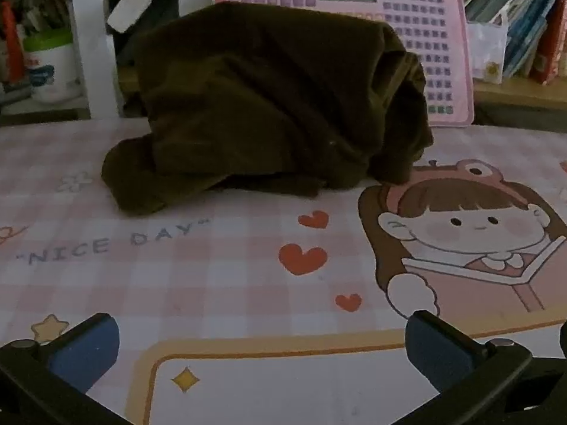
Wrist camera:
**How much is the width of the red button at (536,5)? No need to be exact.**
Not in view

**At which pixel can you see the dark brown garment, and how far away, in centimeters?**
(274,109), 34 cm

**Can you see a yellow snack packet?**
No

